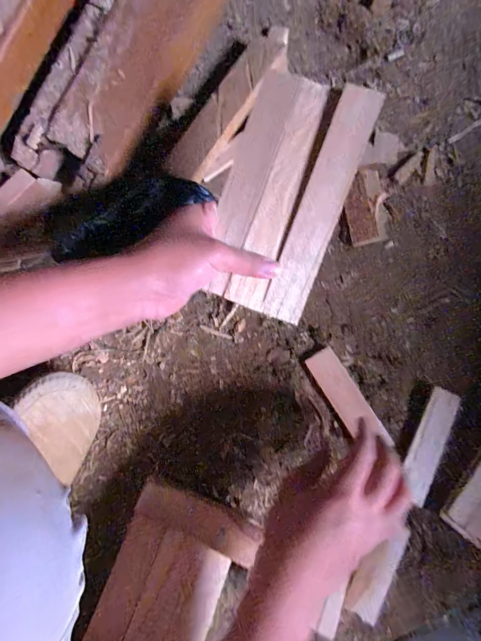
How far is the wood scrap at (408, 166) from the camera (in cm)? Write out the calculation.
Endpoints: (422, 151), (396, 182)
Physical size ≈ 5.9 cm
Size in the image = sqrt((422 - 396)^2 + (182 - 151)^2) = 40 px
Focal length ≈ 330 px
Distance = focal length * physical size / size in the image = 330 * 5.9 / 40 = 48.7 cm
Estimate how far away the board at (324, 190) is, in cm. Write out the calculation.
Endpoints: (365, 89), (278, 319)
Physical size ≈ 22.8 cm
Size in the image = sqrt((365 - 278)^2 + (319 - 89)^2) = 246 px
Distance = focal length * physical size / size in the image = 330 * 22.8 / 246 = 30.6 cm
